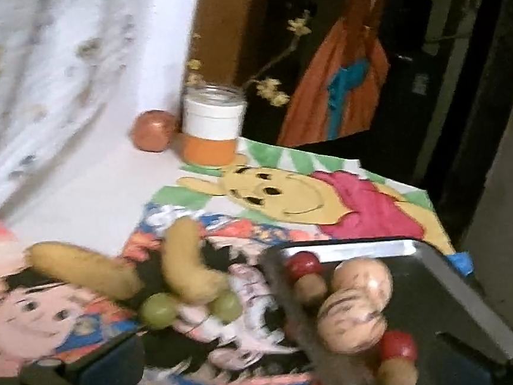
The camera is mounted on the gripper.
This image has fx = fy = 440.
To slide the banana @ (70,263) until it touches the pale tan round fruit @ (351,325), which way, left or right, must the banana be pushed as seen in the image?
Right
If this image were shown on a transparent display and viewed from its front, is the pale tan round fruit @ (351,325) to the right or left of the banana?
Right
